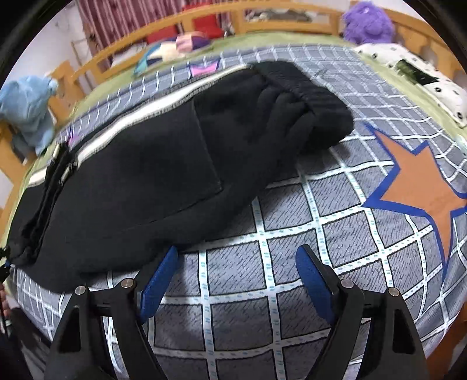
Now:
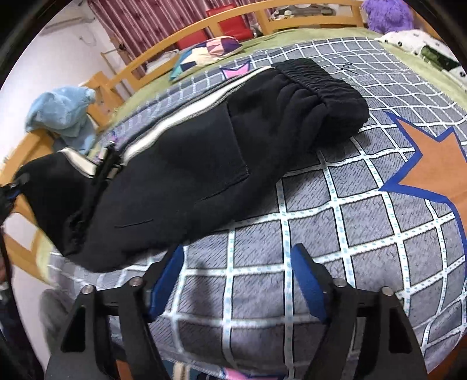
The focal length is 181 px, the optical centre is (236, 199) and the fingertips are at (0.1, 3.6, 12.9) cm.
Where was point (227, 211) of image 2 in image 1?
[196, 231]
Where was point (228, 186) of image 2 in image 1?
[199, 198]
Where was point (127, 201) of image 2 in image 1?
[83, 210]
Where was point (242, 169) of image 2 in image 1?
[214, 179]
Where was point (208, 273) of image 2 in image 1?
[179, 301]
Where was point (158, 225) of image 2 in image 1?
[120, 241]
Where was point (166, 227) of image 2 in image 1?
[129, 245]
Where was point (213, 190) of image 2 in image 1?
[182, 202]
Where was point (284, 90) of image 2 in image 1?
[264, 92]
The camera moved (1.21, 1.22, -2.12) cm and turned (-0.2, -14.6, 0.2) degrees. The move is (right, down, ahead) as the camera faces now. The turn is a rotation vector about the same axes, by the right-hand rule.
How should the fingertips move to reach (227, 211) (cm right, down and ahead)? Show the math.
Match in image 1: (196, 231)
Lens distortion: small
Without the rotation = (196, 231) rotated by (0.2, 14.6, -0.2) degrees = (243, 230)
Parallax in y = 230 − 211 = 19 px
Pixels from centre = 230 − 199 = 31 px
Depth = (focal length × move down − pixels from centre × move ahead) ÷ parallax = (181 × 1.22 − 31 × (-2.12)) ÷ 19 = (220.82 − (-65.72)) ÷ 19 = 286.54 ÷ 19 = 15.1 cm
Right of the camera = (x − centre x) × depth ÷ focal length = (227 − 236) × 15.1 ÷ 181 = -0.8 cm
Down from the camera = (y − centre y) × depth ÷ focal length = (211 − 199) × 15.1 ÷ 181 = 1.0 cm
From the fingertips = (right, down, depth) − fingertips = (-0.8, 1.0, 15.1) − (0.1, 3.6, 12.9) = (-0.9, -2.6, 2.2) cm
Between the fingers? no
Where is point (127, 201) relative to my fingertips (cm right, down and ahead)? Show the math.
Match in image 1: (83, 210)
Lens distortion: too large to triangulate
Depth ≈ 18.5 cm
Right of the camera ≈ -12.9 cm
Down from the camera ≈ 0.3 cm
From the fingertips = (right, down, depth) − fingertips = (-12.9, 0.3, 18.5) − (0.1, 3.6, 12.9) = (-13.0, -3.3, 5.6) cm
Between the fingers? no
